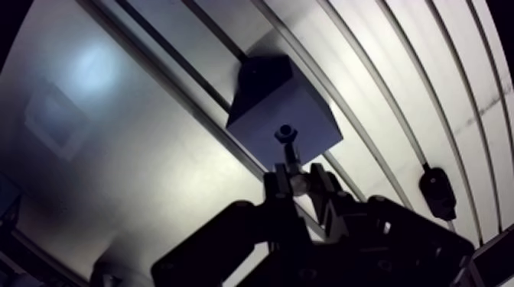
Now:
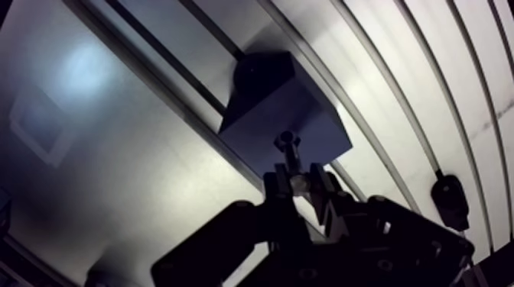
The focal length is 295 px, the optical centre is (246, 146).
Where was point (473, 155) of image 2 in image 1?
[457, 149]
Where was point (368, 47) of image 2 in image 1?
[358, 51]
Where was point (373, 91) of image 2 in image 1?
[363, 90]
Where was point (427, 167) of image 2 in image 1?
[415, 160]
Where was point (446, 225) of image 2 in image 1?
[435, 216]
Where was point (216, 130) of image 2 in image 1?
[222, 126]
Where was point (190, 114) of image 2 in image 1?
[198, 110]
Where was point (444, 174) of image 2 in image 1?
[431, 167]
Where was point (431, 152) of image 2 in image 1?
[418, 146]
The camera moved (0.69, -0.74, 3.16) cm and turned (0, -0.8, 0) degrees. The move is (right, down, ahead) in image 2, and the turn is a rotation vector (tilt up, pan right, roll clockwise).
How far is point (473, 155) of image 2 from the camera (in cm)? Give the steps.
In image 1: (457, 149)
Lens distortion: too large to triangulate
Depth ~ 28.9 cm
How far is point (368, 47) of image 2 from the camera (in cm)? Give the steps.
In image 1: (358, 51)
Lens distortion: too large to triangulate
Depth ~ 24.7 cm
